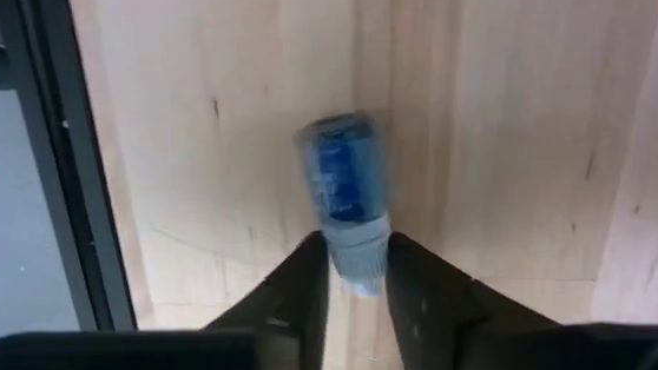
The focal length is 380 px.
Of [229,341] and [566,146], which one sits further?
[566,146]

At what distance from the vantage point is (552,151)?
9.2 centimetres

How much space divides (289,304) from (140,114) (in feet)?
0.213

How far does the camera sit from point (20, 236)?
113mm

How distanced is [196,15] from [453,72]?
0.200 feet

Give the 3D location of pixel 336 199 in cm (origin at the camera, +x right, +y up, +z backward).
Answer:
(0.2, -0.3, -9.1)

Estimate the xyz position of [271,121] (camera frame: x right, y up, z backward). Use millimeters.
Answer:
(-14, 16, -96)

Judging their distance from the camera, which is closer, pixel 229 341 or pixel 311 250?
pixel 229 341

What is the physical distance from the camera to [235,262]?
10.9cm

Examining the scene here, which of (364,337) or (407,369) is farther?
(364,337)

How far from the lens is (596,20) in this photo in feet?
0.271

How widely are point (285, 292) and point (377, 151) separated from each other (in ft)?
0.133

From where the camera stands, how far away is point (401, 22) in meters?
0.086

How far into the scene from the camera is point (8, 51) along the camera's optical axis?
0.095 meters

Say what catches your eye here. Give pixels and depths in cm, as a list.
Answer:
- black frame rail (53, 153): 10.3 cm
- tiny food coloring bottle (340, 174): 8.9 cm

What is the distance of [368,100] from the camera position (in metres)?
0.092

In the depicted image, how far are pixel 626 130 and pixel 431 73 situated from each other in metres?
0.048

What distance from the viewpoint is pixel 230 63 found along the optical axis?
92 mm
